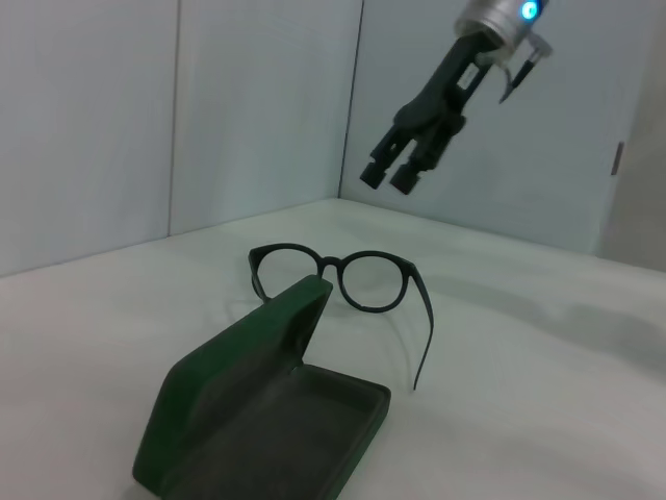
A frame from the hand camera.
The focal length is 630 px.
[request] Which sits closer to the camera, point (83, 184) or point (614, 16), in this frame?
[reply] Point (83, 184).
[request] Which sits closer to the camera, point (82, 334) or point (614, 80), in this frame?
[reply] Point (82, 334).
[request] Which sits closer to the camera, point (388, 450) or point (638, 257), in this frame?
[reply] Point (388, 450).
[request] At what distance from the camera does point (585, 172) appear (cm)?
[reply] ~83.6 centimeters.
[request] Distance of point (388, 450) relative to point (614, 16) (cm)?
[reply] ~65.2 centimeters.
